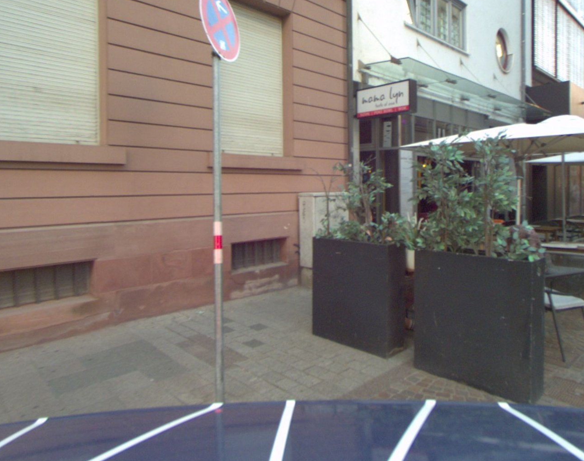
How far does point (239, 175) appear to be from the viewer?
17.5 ft

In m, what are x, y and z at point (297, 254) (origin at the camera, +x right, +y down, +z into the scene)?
(0.09, 0.34, 6.19)

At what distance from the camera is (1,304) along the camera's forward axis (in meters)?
3.93

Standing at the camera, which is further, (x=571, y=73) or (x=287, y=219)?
(x=571, y=73)

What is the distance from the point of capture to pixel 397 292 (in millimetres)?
3669

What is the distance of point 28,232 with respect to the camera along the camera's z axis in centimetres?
386

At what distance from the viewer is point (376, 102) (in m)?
6.57

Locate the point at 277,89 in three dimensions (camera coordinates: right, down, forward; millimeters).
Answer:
(-209, -2134, 6056)

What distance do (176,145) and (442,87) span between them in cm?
663

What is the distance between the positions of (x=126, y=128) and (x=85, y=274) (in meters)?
1.57

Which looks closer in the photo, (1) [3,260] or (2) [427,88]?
(1) [3,260]

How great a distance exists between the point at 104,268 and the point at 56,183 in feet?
3.20

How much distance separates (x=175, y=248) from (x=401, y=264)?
2603 mm

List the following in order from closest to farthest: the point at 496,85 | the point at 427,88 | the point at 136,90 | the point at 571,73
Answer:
the point at 136,90
the point at 427,88
the point at 496,85
the point at 571,73

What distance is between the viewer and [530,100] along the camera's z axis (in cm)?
1233

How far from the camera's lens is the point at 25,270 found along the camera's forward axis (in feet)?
12.6

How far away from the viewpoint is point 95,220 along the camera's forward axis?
422 centimetres

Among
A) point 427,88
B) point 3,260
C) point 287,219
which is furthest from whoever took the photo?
point 427,88

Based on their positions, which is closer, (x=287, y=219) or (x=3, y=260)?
(x=3, y=260)

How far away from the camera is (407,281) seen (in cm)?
384

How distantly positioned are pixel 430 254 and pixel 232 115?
3448 mm

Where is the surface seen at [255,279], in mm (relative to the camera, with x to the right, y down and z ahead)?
(-507, 665, 5852)

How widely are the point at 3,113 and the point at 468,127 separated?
9.58m
